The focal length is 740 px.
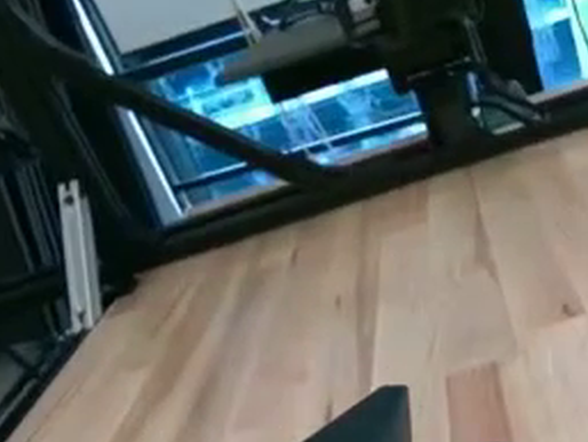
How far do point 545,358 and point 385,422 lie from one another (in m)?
0.316

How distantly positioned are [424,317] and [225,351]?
0.501 feet

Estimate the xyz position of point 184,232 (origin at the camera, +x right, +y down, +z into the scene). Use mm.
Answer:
(-109, 13, 825)

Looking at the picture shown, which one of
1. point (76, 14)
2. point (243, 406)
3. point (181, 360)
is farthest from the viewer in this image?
point (76, 14)

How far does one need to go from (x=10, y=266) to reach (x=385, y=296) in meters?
2.454

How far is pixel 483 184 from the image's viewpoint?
0.661 meters

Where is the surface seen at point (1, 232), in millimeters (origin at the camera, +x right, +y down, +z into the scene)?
(-935, 48, 2742)

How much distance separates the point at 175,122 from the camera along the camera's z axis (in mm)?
748

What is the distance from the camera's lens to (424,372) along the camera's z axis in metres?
0.415

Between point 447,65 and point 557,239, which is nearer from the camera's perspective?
point 557,239

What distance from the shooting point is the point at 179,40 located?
316.6 cm

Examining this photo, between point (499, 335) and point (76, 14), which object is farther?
point (76, 14)

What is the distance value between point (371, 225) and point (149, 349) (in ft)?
0.695

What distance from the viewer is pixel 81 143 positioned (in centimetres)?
77.9

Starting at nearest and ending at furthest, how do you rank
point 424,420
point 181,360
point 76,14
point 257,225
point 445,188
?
point 424,420, point 181,360, point 445,188, point 257,225, point 76,14

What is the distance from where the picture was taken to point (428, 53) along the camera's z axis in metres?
0.683

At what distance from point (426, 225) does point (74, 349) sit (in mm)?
315

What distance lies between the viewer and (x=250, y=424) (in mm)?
442

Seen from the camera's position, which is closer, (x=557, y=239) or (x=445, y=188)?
(x=557, y=239)

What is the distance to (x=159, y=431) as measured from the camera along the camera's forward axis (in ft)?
1.575

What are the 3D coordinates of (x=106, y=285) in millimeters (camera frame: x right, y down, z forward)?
(-174, 63, 769)

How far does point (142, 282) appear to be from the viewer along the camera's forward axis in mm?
780

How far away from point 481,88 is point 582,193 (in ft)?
0.738
